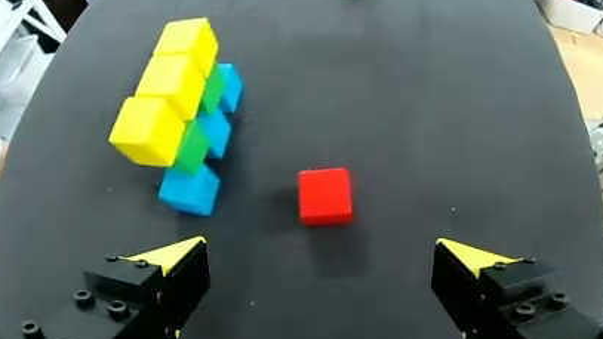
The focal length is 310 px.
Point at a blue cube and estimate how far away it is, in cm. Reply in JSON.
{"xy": [214, 123], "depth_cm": 22.2}
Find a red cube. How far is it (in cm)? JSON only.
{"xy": [323, 190], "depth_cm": 19.0}
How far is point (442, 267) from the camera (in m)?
0.094
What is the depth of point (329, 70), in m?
0.275
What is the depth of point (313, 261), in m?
0.196
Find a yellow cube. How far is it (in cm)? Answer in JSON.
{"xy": [148, 126], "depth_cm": 14.9}
